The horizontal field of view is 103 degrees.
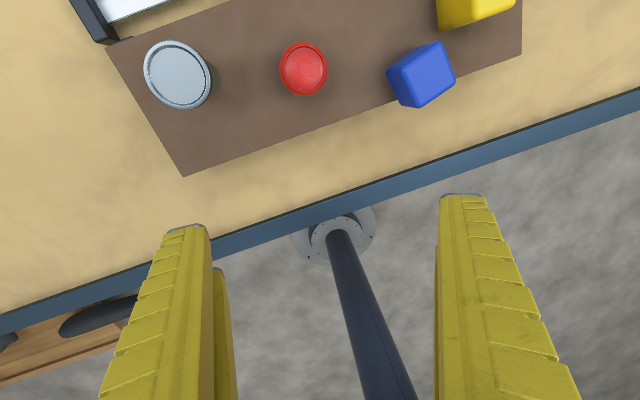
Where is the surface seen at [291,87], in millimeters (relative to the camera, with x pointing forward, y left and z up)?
(314, 35, 139)

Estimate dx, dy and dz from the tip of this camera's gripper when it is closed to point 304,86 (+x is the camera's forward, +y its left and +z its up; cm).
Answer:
(16.7, 2.1, 16.3)

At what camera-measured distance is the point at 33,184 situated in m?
0.497

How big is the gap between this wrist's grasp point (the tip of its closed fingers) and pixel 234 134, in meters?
0.330

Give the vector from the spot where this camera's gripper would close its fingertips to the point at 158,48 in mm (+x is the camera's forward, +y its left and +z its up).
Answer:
(133, 178, 189)

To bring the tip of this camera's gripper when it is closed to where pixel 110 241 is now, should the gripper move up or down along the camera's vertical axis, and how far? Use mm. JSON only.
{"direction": "down", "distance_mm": 68}

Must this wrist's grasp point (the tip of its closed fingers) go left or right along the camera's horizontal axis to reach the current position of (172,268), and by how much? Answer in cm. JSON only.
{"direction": "left", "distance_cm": 6.1}

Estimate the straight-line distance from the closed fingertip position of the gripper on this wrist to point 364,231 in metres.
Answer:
1.527

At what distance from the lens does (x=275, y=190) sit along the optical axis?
56.3cm

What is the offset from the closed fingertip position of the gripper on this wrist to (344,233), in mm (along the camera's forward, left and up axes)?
(1314, -138, -168)

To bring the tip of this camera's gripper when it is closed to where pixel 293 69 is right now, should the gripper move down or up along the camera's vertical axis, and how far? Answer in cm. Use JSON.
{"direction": "up", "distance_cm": 17.9}

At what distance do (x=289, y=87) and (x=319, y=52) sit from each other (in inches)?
2.10

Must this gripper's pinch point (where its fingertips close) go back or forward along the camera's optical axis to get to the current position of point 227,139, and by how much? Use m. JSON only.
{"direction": "forward", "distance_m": 0.270}

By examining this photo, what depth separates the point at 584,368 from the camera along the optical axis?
9.040 feet

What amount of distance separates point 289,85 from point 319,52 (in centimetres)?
5.2

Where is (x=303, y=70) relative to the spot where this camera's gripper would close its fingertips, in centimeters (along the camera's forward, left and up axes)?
(15.9, 2.2, 17.8)

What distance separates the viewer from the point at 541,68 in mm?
526

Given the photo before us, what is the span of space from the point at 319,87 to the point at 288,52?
0.174 feet

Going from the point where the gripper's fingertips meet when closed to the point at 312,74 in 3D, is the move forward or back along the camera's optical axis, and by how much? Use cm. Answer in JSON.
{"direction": "forward", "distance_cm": 16.2}

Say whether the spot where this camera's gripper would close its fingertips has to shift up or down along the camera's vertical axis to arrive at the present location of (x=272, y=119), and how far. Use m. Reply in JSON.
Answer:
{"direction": "up", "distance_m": 0.154}
